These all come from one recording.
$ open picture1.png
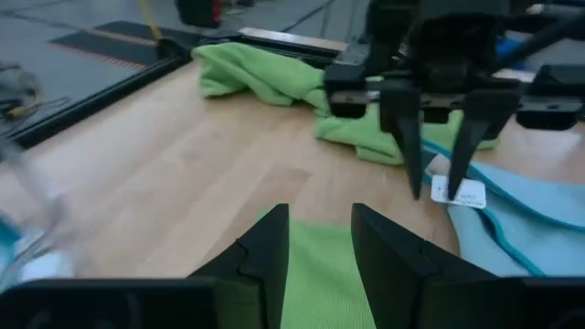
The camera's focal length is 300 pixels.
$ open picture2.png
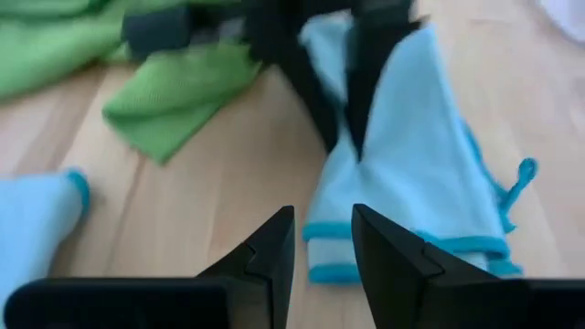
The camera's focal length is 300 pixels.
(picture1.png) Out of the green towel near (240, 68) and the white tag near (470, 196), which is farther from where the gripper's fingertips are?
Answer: the green towel
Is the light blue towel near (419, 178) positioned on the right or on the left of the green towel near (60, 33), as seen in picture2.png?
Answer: right
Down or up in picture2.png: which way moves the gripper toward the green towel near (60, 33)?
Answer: up
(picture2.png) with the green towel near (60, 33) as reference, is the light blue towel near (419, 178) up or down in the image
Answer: down
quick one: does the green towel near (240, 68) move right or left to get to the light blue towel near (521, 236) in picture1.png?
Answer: right
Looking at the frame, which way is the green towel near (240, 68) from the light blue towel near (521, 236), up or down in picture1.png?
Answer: up
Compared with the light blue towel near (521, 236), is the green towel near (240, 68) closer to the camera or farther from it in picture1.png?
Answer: farther
